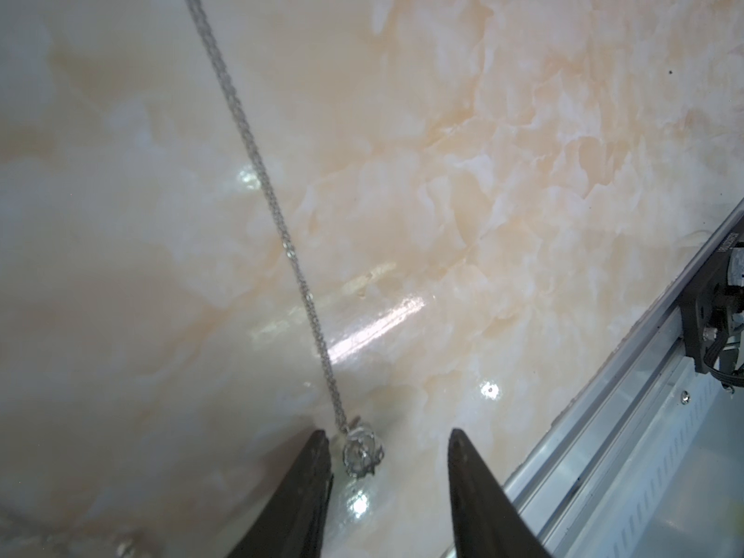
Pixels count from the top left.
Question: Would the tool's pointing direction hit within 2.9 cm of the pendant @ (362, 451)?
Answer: Yes

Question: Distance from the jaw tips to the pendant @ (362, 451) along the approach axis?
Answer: 0.6 cm

